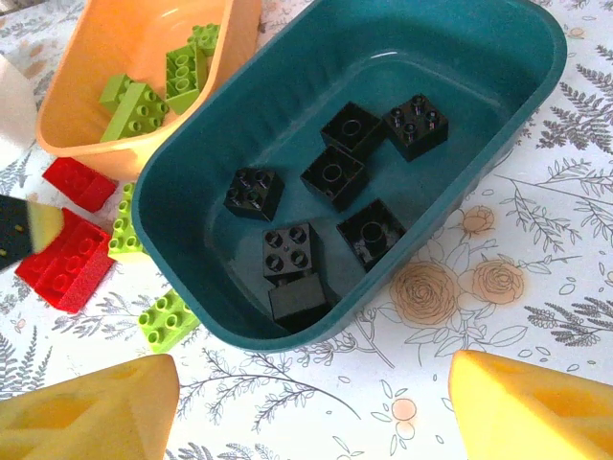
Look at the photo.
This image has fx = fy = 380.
Would a rightward sideways sweep of the gripper, in the camera's view, be the direction that could clip the red lego at <88, 189>?
=> No.
To centre the red lego at <88, 189> in the shot, which way should the camera pan, left or right?
=> Left.
